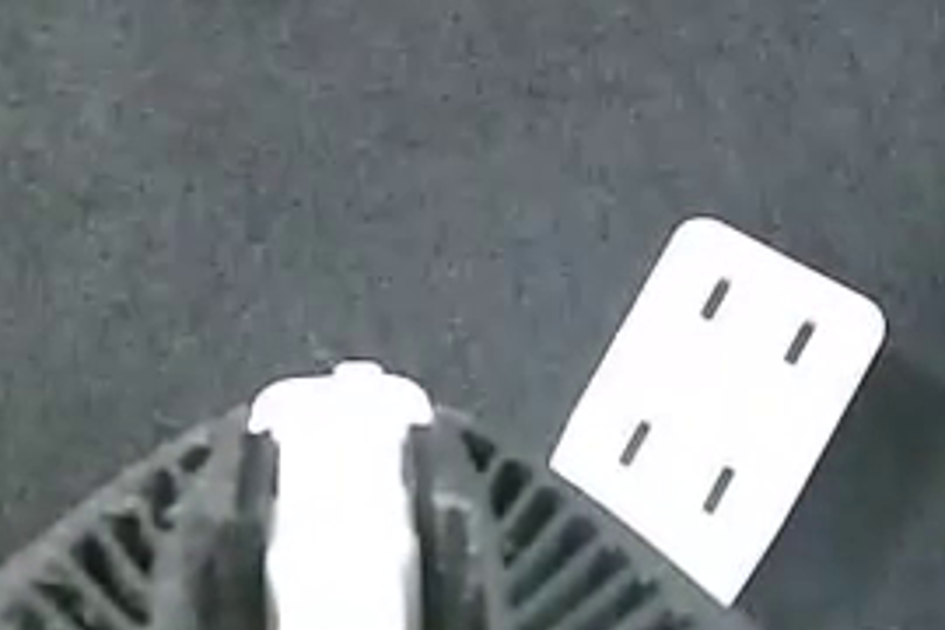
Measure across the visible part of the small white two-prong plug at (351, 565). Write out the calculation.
True span ≈ 1.2 cm
Edge pixels: (264, 565), (418, 565)
Span in pixels = 418 − 264 = 154 px
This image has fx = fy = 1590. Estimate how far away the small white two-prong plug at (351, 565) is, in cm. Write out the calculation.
Depth = focal length × true span ÷ span in pixels = 1590 × 1.2 ÷ 154 = 12.4 cm
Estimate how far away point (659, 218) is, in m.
0.23
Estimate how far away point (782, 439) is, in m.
0.20
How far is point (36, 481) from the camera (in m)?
0.23
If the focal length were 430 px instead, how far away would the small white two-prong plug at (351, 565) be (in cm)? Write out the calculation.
Depth = focal length × true span ÷ span in pixels = 430 × 1.2 ÷ 154 = 3.4 cm
